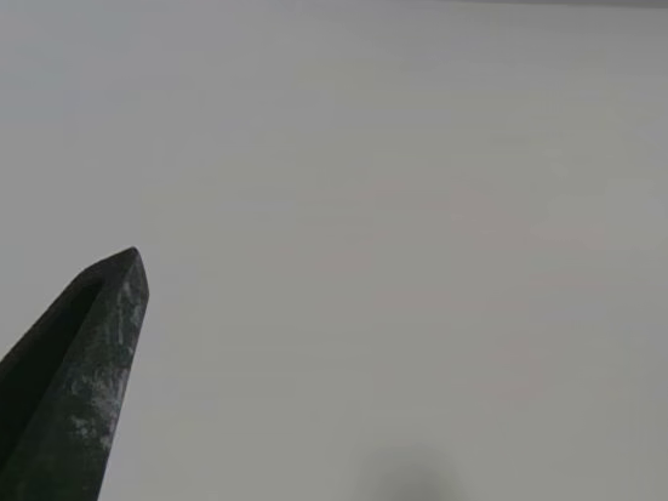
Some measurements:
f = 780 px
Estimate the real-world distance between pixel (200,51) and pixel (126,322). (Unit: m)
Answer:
Looks like 0.278 metres.
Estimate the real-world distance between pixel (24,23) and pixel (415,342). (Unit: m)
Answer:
Looks like 0.274 metres.
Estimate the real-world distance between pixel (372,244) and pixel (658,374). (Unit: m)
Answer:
Looks like 0.101 metres.
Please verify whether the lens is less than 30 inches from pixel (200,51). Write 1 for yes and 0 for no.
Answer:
1
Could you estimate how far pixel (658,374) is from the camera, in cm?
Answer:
22.3 centimetres.
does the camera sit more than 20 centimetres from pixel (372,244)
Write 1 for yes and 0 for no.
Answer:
1
